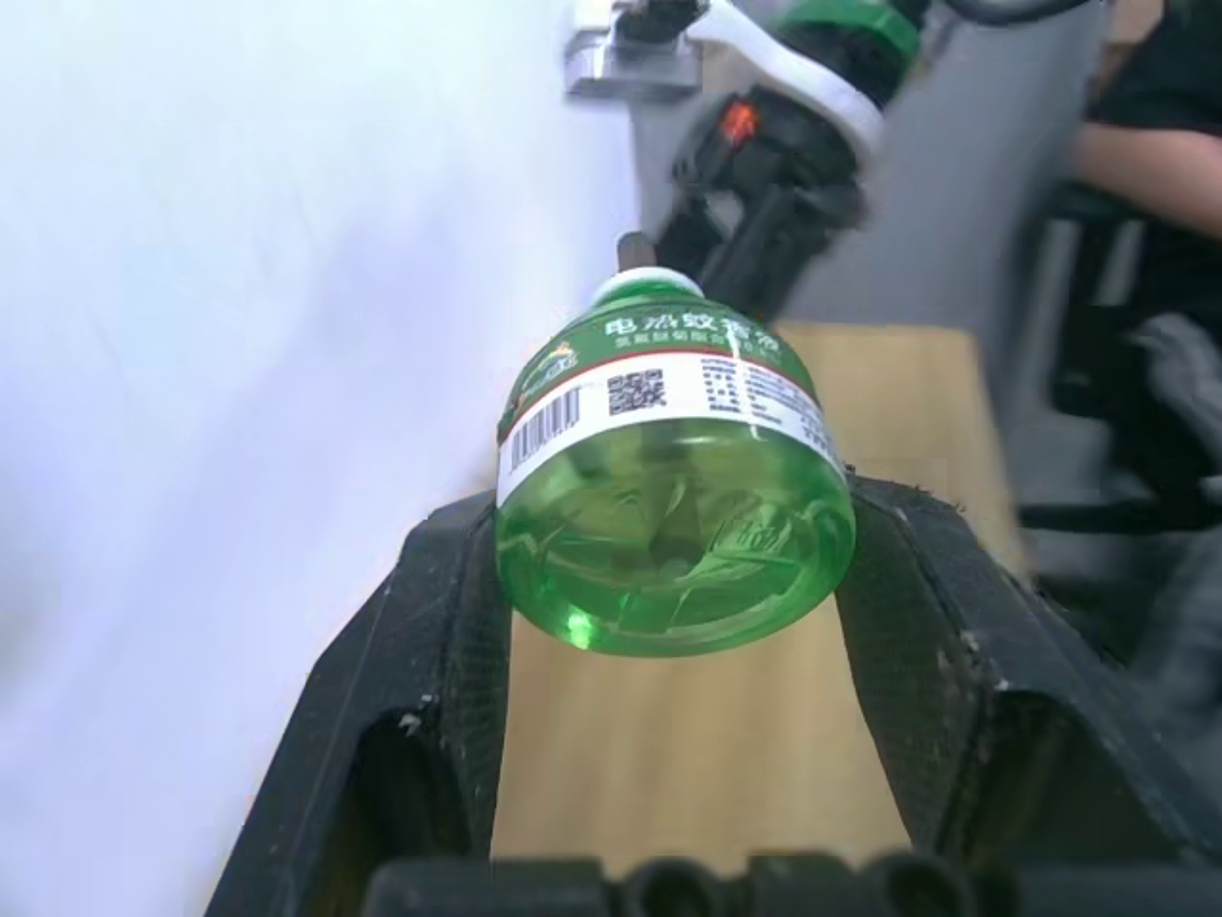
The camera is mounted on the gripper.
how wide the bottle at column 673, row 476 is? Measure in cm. 3.9 cm
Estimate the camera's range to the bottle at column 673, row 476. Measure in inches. 3.0 in
